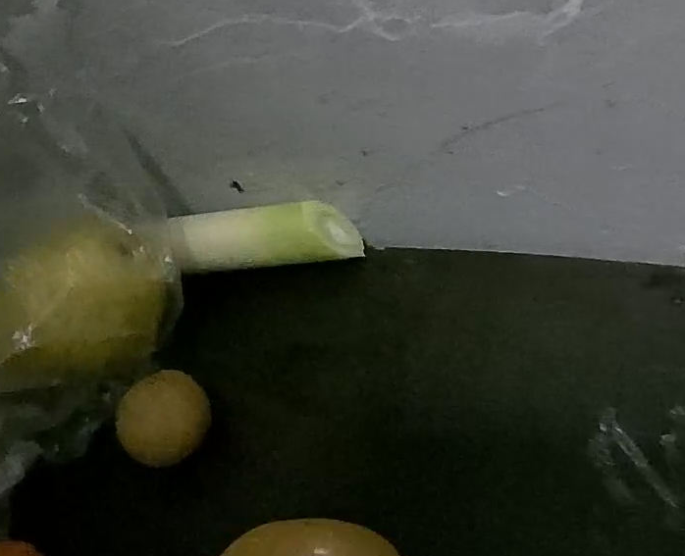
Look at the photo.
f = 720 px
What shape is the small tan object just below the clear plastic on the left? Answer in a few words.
Round, like a ball
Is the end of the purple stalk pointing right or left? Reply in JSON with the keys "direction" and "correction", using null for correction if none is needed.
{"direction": "right", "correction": "The stalk is pale green and white, not purple."}
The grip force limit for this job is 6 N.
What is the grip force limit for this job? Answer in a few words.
6 N
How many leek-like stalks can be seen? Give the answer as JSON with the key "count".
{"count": 1}
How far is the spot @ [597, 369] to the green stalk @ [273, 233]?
4.4 inches
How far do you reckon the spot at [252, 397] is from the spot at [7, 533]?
3.7 inches
